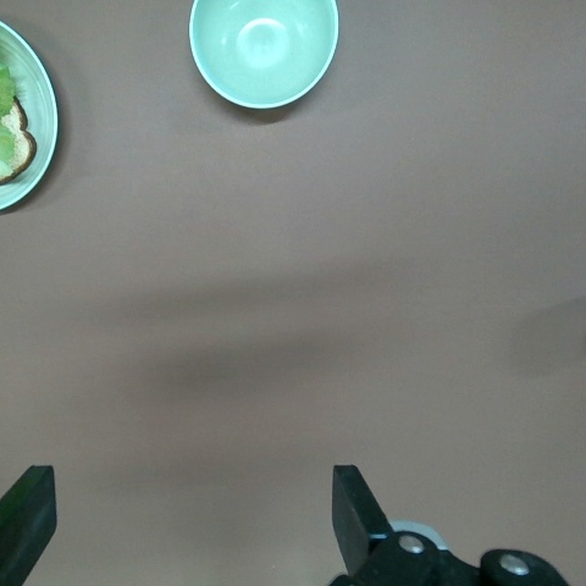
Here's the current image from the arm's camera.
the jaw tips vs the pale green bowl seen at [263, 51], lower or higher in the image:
Lower.
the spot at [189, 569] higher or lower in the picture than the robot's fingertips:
Lower.
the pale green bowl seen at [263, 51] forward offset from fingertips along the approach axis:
33.0 centimeters.
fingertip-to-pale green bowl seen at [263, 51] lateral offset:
4.8 centimeters right.
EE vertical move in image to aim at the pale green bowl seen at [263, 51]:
Up.
